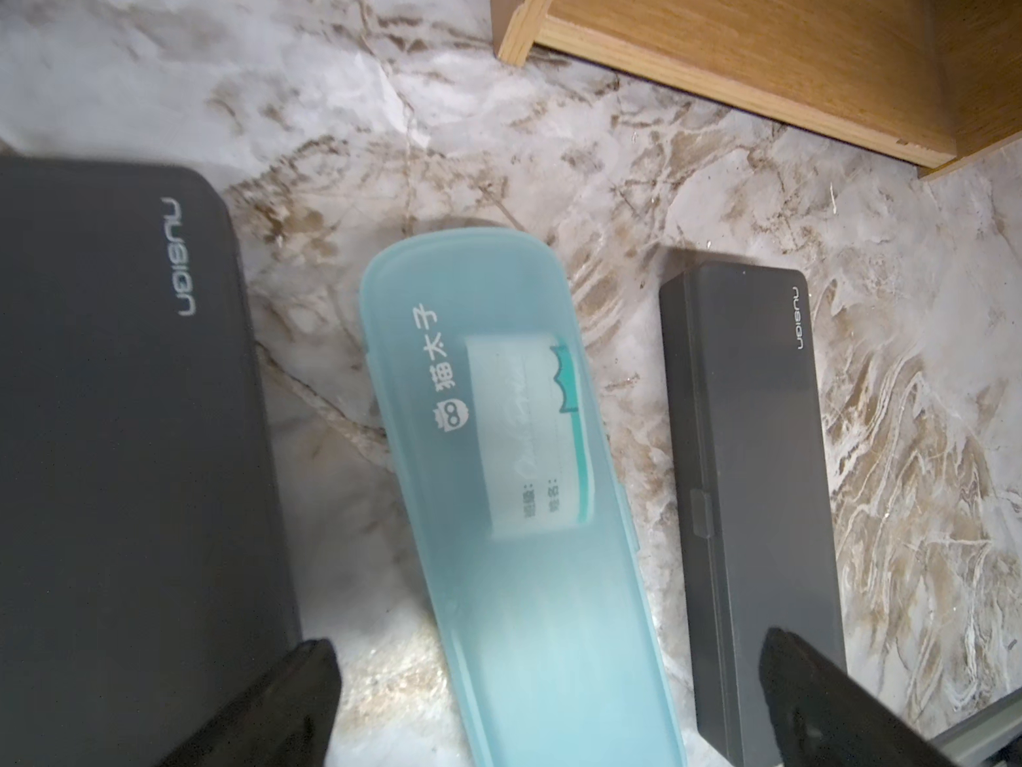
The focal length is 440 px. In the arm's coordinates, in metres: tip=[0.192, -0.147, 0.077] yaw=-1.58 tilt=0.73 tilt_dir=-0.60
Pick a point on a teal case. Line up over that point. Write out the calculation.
Teal case: at (516, 500)
Where the gripper would land: (481, 596)
Error right in the image ≈ 0.011 m
Error up in the image ≈ 0.027 m
Image right, in the arm's axes = (cos(yaw), sin(yaw)) = (cos(-1.58), sin(-1.58)) = (-0.009, -1.000)
Image up, in the arm's axes = (-sin(yaw), cos(yaw)) = (1.000, -0.009)
Move = error right × image right + error up × image up = 0.011 × (-0.009, -1.000) + 0.027 × (1.000, -0.009) = (0.027, -0.011) m
New position = tip + move = (0.192, -0.147) + (0.027, -0.011) = (0.219, -0.158) m
Distance to move = √(0.027² + (-0.011)²) = 0.029 m
Lined up already (within 0.02 m)? 0.029 ≥ 0.02, so no
